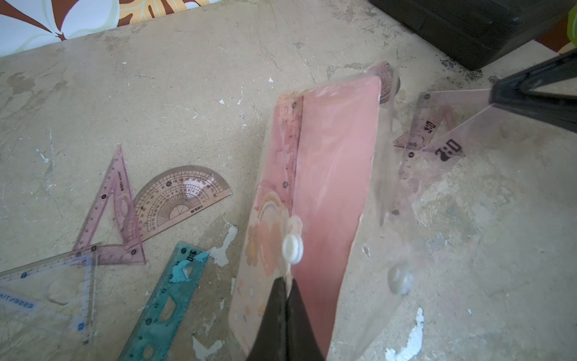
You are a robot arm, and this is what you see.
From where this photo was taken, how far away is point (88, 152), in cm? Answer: 22
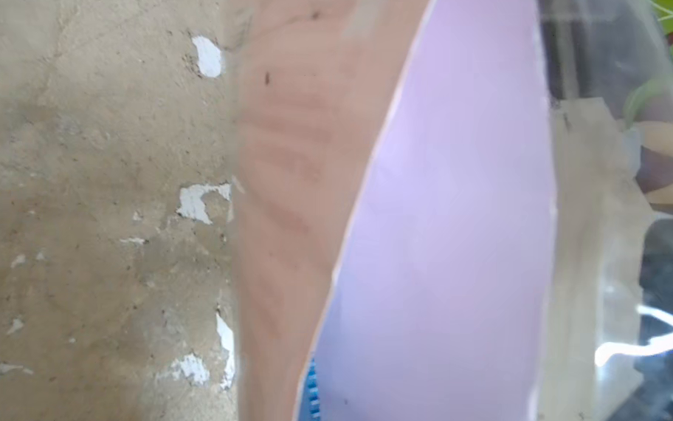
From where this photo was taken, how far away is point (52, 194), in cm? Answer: 16
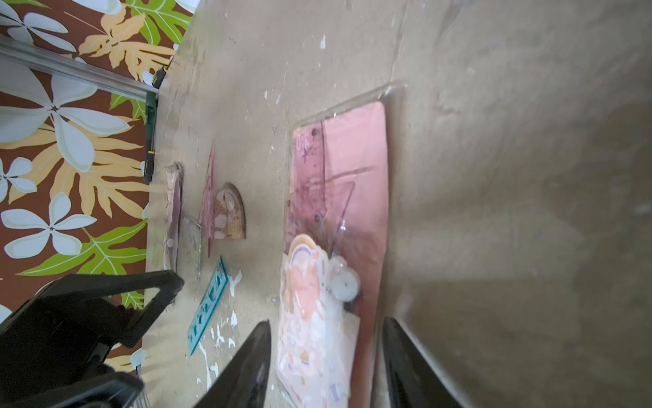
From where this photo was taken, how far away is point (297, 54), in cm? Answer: 17
